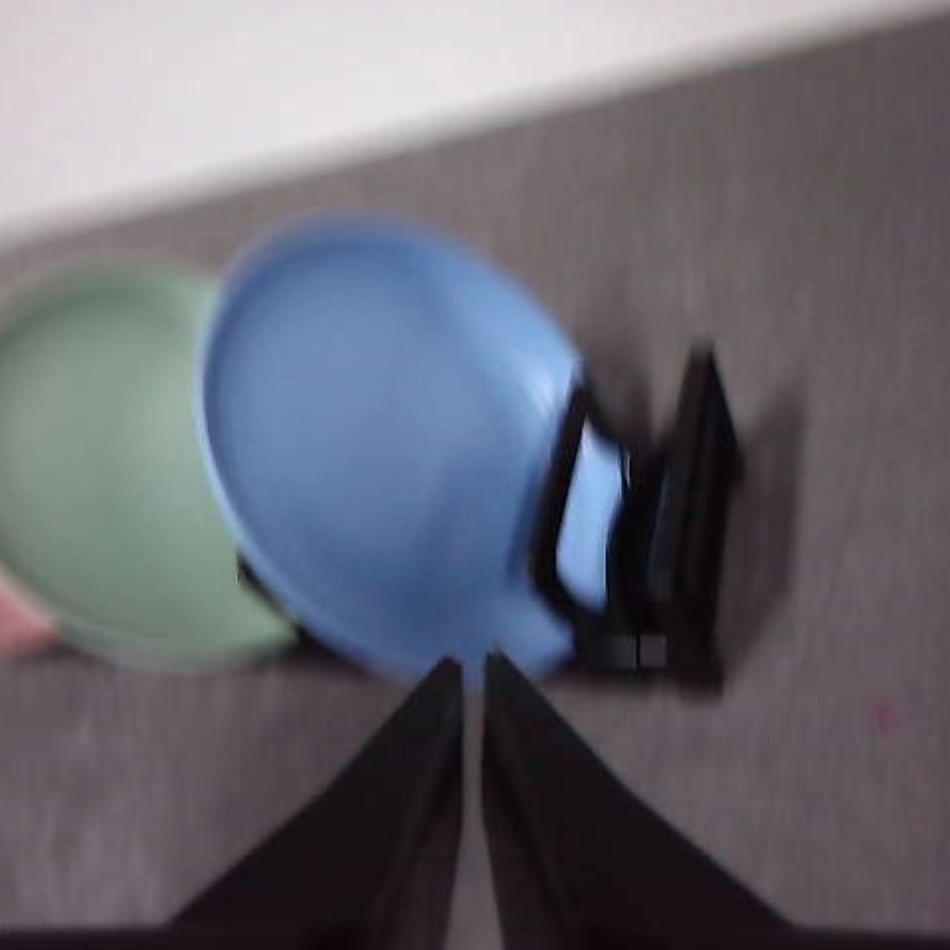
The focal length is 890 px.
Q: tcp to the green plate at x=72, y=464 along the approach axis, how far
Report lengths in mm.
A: Around 271 millimetres.
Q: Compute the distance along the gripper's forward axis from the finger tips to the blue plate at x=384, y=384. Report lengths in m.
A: Around 0.27 metres.
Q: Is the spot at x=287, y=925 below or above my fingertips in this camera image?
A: Below.
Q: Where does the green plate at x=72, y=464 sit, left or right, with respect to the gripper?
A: Left.
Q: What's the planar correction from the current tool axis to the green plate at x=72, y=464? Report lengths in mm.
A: Left: 178 millimetres and down: 70 millimetres.
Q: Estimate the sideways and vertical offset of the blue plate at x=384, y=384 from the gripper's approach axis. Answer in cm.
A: Left: 4 centimetres and down: 3 centimetres.
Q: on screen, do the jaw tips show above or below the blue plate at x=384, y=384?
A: Below.
